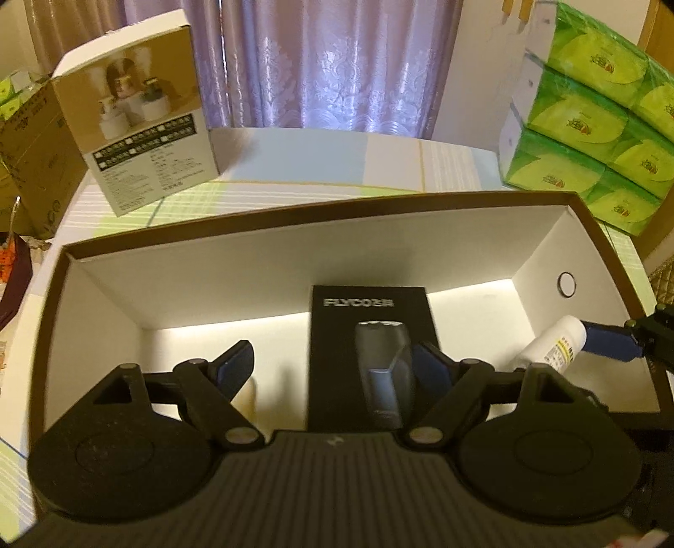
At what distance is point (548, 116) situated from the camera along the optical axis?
10.32 inches

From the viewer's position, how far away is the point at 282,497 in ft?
0.141

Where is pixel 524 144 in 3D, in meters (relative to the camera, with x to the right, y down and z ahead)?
(0.224, -0.147, 0.300)

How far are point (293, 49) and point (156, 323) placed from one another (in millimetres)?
1152

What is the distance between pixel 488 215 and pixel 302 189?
0.202 metres

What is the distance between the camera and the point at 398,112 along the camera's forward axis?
3.742 ft

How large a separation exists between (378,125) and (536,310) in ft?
3.823

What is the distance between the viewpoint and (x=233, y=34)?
84.6 centimetres

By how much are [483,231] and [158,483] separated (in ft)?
0.688

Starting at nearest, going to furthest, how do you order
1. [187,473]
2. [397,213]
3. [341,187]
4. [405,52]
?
[187,473]
[397,213]
[341,187]
[405,52]

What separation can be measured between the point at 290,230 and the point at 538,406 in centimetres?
13.4

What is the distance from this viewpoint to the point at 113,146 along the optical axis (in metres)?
0.230

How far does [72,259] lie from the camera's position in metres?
0.137

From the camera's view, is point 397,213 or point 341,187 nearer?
point 397,213

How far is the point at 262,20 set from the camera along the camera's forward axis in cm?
84.0

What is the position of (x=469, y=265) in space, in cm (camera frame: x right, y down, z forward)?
(10.4, -0.2, 22.8)

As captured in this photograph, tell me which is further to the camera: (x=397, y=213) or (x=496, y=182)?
(x=496, y=182)

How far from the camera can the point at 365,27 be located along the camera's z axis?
34.05 inches

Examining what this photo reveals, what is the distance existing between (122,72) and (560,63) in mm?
420

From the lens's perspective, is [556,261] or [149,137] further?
[149,137]

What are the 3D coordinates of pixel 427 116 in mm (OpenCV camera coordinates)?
(376, -611, 1123)

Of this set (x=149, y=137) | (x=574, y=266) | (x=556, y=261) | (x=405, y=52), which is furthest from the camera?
(x=405, y=52)

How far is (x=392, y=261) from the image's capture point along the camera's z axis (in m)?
0.202
